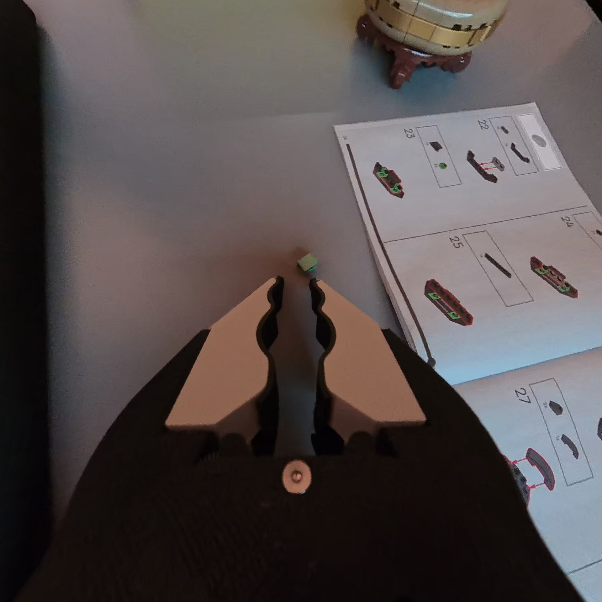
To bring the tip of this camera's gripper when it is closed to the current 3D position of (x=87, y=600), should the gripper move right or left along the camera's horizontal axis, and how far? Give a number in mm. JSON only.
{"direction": "left", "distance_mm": 29}

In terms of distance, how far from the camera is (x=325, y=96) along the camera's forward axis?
0.197 meters

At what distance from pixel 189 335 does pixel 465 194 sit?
0.210m

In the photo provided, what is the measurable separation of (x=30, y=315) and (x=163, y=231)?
7.9 centimetres

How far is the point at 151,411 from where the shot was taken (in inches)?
2.62

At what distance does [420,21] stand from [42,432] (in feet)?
1.036

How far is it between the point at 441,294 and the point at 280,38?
0.793ft

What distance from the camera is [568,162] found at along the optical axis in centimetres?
19.9

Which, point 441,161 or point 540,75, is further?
point 540,75

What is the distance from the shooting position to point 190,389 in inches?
2.84

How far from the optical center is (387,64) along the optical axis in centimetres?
21.1

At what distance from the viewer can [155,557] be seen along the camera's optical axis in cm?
4.1

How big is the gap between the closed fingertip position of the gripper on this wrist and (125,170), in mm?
136

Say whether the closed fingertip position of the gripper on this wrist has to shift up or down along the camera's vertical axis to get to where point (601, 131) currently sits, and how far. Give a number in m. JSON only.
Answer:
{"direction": "up", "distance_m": 0.128}

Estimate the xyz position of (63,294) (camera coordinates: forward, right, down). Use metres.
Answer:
(0.143, -0.135, -0.004)

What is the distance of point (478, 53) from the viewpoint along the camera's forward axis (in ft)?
0.733

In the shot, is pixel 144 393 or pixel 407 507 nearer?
pixel 407 507

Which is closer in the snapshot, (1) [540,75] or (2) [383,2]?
(2) [383,2]

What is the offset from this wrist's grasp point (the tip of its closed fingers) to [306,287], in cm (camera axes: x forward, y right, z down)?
(0.4, 0.5, 0.5)

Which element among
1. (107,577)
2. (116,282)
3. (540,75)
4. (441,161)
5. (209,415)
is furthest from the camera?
(540,75)

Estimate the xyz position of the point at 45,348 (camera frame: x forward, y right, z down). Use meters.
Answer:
(0.134, -0.136, 0.025)

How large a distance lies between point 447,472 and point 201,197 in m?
0.181

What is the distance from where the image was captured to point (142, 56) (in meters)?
0.191

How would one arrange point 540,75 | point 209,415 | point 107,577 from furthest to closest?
1. point 540,75
2. point 209,415
3. point 107,577

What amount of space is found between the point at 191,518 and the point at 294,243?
0.465 ft

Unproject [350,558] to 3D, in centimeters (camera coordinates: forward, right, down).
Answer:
(4.0, 0.8, 4.1)

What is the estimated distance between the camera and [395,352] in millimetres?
85
